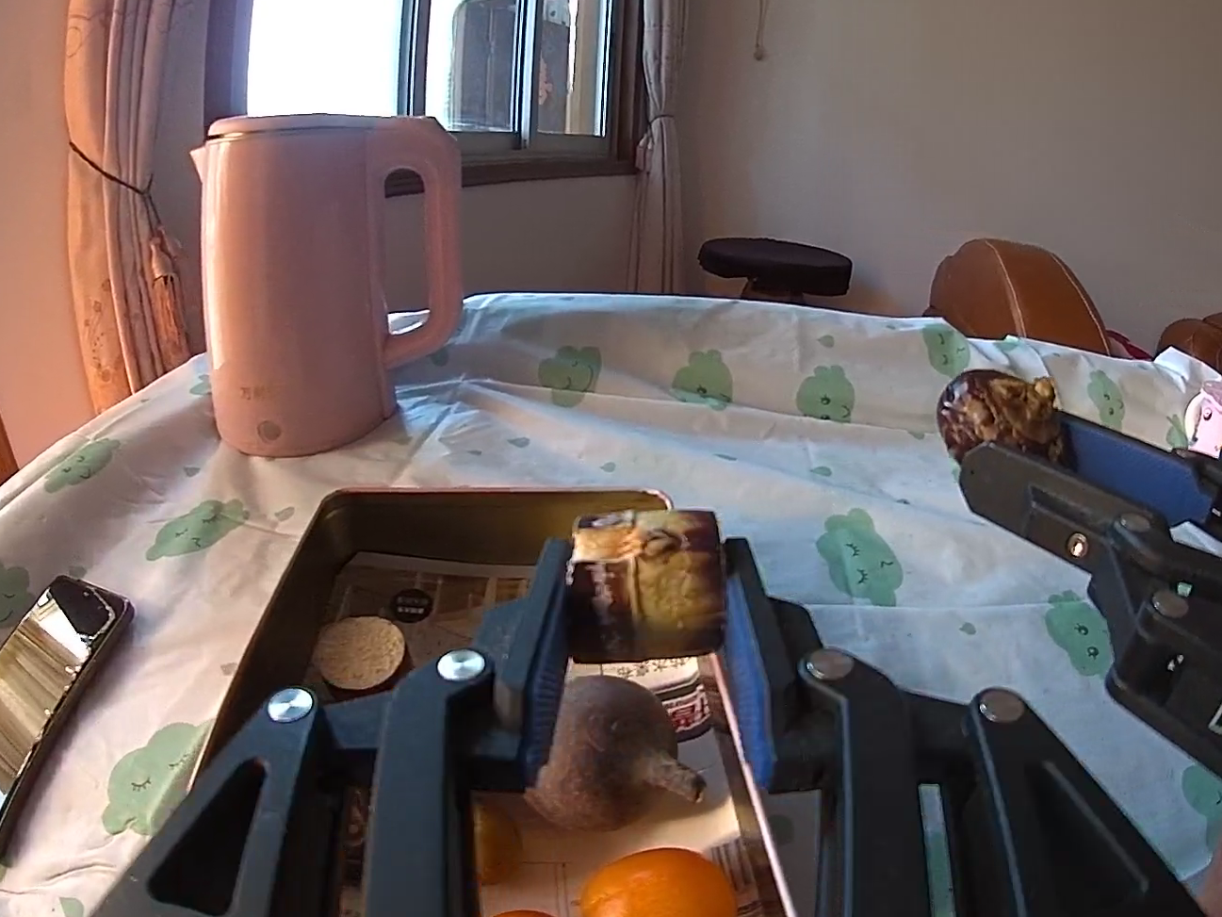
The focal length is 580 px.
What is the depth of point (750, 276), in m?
2.038
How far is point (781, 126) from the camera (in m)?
2.268
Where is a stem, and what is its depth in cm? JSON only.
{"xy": [676, 780], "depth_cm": 12.2}
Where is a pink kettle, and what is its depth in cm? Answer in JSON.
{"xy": [324, 285], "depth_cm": 30.8}
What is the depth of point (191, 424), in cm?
31.5
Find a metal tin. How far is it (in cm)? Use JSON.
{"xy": [475, 506], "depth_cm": 23.3}
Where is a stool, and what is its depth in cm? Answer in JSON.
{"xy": [776, 266], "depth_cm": 197.7}
